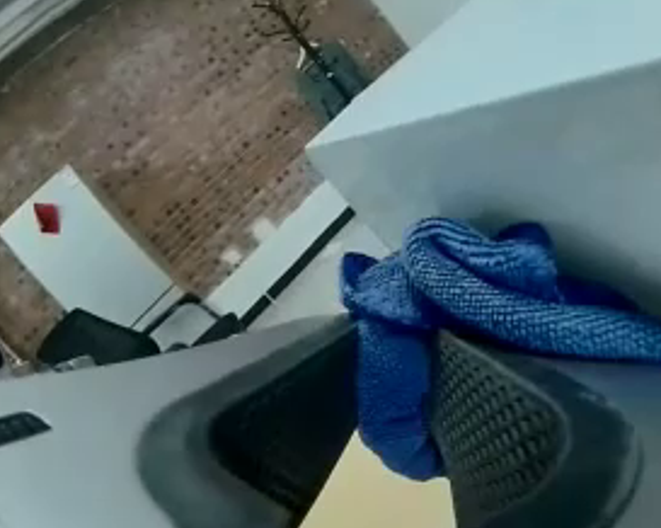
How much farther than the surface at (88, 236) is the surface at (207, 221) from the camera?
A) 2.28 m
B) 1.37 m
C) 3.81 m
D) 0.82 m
D
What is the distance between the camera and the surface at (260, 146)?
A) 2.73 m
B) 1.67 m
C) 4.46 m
A
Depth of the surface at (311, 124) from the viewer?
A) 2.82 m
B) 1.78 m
A
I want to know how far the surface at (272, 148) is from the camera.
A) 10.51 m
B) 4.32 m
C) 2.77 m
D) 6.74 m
C
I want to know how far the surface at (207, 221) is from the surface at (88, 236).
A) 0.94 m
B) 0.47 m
A
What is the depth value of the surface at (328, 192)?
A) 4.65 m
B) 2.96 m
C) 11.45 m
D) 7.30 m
B
